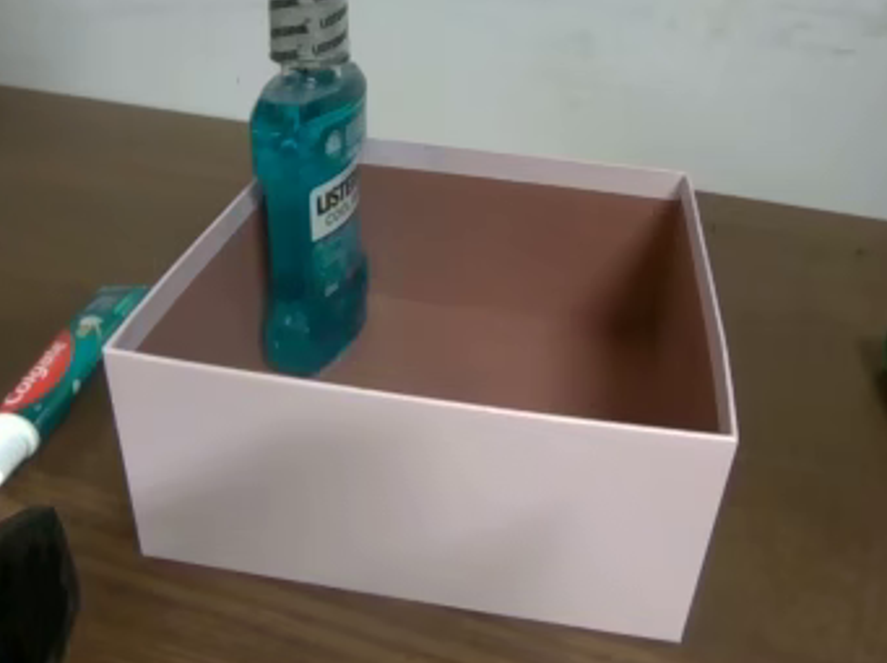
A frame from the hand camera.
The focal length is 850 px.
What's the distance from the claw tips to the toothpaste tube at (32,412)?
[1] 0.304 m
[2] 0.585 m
1

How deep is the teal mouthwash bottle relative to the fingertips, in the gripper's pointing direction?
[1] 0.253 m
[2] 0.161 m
1

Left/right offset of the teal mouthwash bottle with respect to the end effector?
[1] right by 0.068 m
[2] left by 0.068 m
2

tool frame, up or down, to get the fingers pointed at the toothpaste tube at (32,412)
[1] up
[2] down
2

